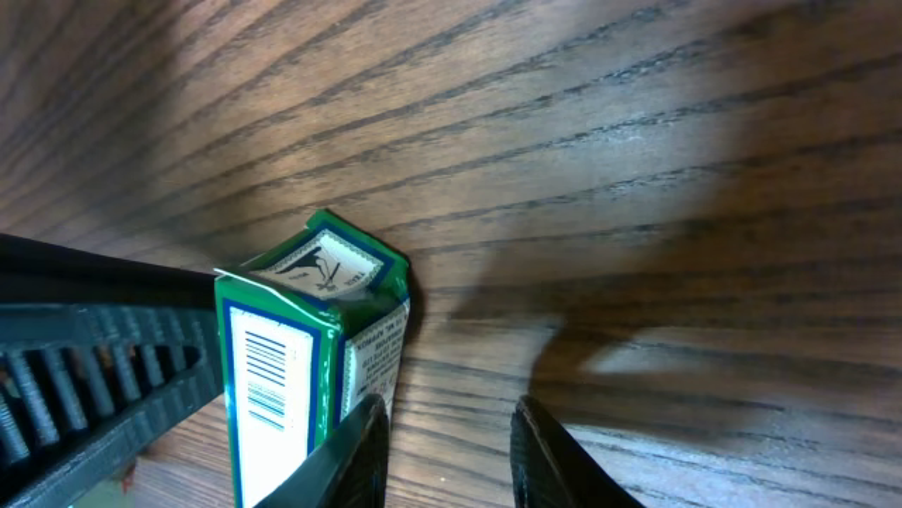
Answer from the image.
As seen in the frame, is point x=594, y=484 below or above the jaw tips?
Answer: below
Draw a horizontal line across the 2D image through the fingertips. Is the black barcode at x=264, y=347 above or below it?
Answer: above
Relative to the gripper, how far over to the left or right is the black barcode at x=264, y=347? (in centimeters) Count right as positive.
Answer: -3.4
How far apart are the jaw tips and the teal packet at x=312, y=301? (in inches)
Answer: 1.5
